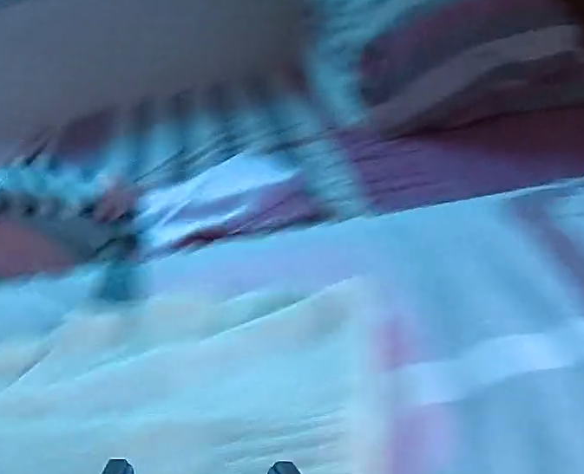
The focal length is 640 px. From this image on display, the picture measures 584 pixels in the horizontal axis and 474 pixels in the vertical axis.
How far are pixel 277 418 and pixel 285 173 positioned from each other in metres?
0.82

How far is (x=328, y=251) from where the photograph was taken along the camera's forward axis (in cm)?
35.4

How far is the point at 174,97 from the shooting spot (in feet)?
5.77

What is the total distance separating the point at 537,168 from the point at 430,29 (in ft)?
1.12

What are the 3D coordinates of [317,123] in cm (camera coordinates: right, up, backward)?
(5.5, 23.7, -134.5)

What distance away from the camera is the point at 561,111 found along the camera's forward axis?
47.27 inches

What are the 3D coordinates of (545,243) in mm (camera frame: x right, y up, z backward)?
(133, -1, -324)

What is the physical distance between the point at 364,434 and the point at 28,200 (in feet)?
2.29

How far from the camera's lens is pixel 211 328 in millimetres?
289

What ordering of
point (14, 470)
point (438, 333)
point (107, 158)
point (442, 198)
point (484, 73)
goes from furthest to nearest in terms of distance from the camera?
point (107, 158) → point (484, 73) → point (442, 198) → point (438, 333) → point (14, 470)

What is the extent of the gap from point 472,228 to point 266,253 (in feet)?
0.38

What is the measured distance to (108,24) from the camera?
171.9 cm

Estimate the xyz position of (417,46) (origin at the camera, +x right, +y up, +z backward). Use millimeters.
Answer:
(243, 361, -1179)

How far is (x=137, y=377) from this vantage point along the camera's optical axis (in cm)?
26.5

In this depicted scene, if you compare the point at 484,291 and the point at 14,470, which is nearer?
the point at 14,470

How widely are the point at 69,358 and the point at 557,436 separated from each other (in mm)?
213

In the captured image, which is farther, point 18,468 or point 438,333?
point 438,333

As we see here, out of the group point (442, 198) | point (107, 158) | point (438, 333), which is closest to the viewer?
point (438, 333)

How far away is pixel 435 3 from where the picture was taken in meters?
1.18

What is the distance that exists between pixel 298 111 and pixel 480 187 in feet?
1.85

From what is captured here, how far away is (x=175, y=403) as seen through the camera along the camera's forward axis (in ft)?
0.82

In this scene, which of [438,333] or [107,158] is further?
[107,158]

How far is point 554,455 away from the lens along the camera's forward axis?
7.98 inches
